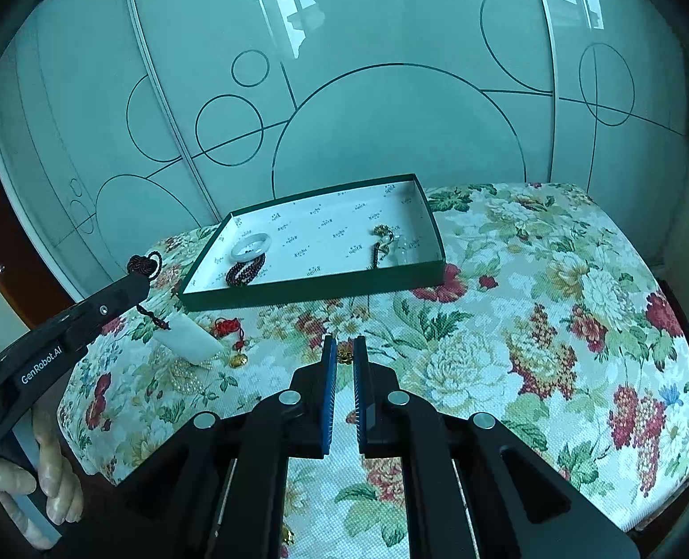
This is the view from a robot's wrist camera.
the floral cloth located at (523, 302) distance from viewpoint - 9.0 in.
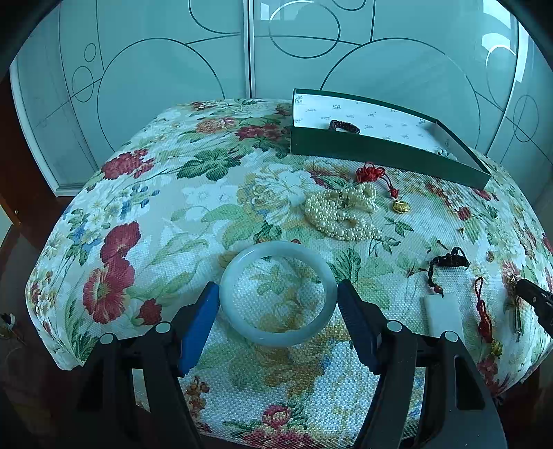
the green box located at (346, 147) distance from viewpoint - 8.7 in.
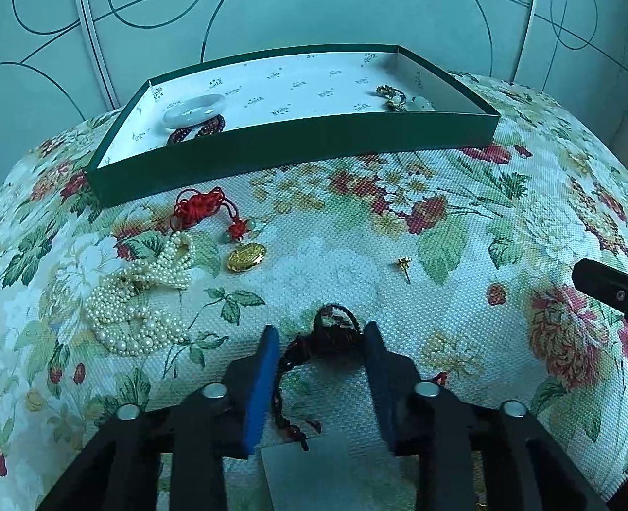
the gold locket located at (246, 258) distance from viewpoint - 6.0 in.
